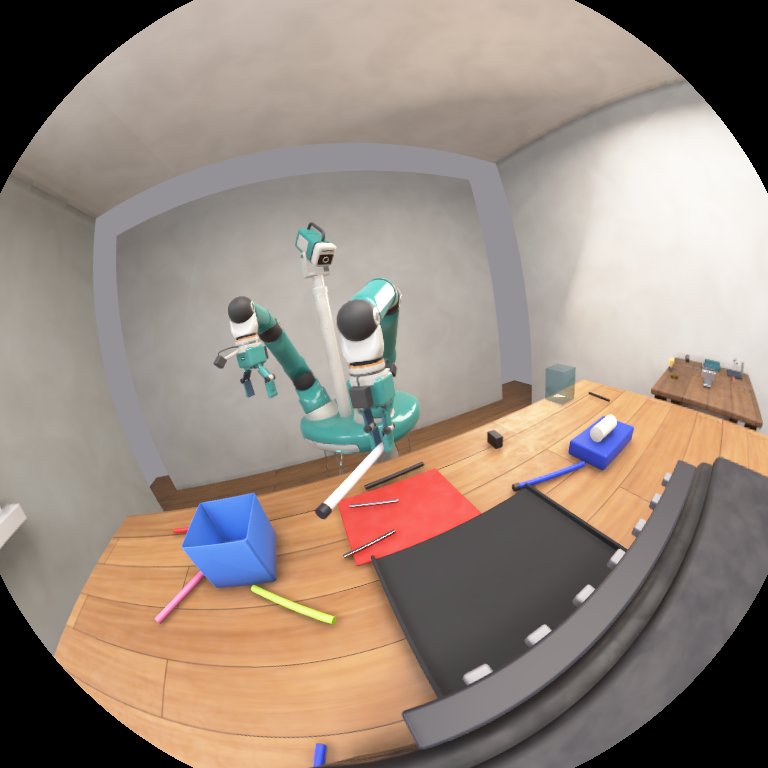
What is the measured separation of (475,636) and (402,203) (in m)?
2.785

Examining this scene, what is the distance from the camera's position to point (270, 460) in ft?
7.129

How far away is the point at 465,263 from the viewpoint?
7.841 ft

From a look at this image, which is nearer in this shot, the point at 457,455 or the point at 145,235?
the point at 457,455

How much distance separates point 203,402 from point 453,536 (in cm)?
225.1

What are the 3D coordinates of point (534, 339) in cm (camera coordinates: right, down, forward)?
(146.2, -43.2, 219.6)

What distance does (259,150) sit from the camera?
1.172 metres

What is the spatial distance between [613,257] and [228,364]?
3120 millimetres

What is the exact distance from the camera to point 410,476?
673mm

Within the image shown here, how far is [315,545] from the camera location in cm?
46.9

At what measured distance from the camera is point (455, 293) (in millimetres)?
2420

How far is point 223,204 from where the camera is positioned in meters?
1.568

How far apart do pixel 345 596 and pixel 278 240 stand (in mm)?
2312

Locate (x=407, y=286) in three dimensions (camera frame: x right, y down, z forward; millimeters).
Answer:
(216, -896, 2255)

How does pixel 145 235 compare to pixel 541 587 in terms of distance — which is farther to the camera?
pixel 145 235

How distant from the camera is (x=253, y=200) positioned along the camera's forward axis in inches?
65.03

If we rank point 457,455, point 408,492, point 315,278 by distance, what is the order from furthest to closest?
point 315,278, point 457,455, point 408,492

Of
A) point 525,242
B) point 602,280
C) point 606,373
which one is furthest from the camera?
point 525,242

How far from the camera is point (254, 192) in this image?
163.3 cm

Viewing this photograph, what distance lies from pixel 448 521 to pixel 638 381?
6.192 ft

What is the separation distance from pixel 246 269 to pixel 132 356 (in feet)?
4.494

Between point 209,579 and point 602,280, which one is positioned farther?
point 602,280

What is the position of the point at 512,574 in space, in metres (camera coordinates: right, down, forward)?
(0.211, 0.313, 0.307)
